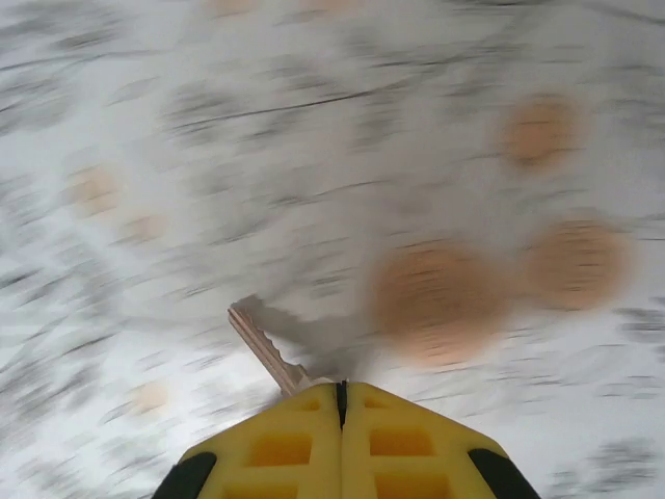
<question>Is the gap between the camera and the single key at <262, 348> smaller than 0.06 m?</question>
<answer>no</answer>
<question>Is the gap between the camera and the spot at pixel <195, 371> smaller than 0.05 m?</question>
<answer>no</answer>
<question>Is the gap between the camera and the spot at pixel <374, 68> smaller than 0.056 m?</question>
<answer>no</answer>
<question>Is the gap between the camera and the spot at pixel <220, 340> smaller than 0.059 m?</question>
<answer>no</answer>
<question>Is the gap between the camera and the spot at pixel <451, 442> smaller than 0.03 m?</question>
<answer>no</answer>
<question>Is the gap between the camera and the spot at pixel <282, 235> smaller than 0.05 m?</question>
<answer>no</answer>
